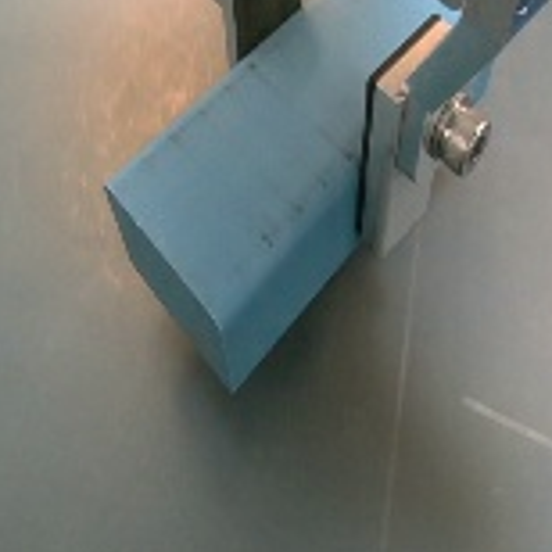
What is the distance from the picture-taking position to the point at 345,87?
14.4 centimetres

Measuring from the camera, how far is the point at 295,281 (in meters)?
0.136

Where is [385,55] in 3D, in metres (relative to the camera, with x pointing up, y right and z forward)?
(0.045, 0.030, 0.149)

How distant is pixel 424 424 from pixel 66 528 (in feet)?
0.305

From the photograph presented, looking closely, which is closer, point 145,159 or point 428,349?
point 145,159

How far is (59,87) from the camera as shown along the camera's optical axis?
200mm

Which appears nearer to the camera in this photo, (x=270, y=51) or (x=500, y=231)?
(x=270, y=51)

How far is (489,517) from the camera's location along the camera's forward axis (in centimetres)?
13.8

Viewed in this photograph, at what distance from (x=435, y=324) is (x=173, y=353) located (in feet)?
0.245

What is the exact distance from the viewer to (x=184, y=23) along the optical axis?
0.213 m

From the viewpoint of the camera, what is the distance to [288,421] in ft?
0.490

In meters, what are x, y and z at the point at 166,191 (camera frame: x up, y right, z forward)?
(0.015, -0.026, 0.133)

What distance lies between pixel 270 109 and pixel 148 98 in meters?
0.072

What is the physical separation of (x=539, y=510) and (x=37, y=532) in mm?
124

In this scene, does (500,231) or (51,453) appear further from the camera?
(500,231)

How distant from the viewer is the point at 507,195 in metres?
0.179

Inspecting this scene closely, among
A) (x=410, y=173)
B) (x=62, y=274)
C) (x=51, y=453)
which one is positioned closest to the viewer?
(x=410, y=173)

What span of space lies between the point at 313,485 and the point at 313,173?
59mm

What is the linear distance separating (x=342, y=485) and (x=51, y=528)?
0.072 meters

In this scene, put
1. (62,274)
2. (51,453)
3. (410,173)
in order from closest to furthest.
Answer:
(410,173) < (51,453) < (62,274)

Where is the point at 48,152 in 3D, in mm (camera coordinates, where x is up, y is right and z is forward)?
(31, -76, 188)

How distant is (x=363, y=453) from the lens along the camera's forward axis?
0.145 metres

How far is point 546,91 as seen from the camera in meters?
0.198
